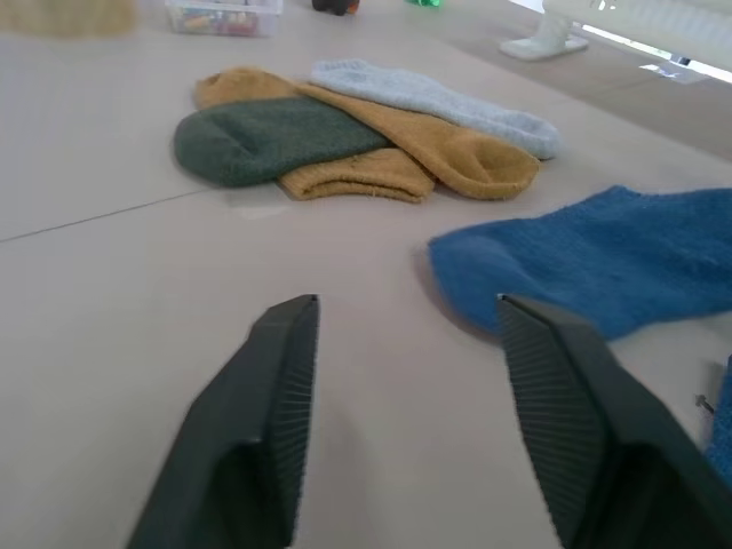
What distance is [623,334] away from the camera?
0.188 meters

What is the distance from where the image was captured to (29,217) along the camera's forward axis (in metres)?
0.193

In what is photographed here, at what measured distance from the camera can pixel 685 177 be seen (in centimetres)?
33.1

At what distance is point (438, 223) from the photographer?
0.773 feet

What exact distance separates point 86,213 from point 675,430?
22.3 centimetres

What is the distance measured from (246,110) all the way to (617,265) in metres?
0.214

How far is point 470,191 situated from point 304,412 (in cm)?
20.0

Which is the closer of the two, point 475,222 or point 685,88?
point 475,222

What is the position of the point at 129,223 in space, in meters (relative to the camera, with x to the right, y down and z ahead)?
(-0.104, -0.023, 0.200)

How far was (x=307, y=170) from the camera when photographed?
234mm

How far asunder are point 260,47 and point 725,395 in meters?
0.414

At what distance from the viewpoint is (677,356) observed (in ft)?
0.624

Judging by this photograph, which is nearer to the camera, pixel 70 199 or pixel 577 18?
pixel 70 199

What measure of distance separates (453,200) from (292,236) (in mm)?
97

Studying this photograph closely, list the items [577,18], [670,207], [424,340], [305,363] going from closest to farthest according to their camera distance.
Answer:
[305,363] → [424,340] → [670,207] → [577,18]

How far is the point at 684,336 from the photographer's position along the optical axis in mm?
201

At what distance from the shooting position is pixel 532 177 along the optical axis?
263 mm

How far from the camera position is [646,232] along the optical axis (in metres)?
0.224

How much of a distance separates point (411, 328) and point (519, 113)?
0.750 feet

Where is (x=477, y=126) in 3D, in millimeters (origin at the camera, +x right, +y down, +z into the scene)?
(74, -99, 298)

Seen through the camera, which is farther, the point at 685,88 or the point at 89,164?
the point at 685,88

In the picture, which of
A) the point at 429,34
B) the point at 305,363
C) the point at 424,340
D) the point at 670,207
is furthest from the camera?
the point at 429,34

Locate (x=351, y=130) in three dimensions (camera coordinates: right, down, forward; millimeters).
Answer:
(-8, -86, 267)
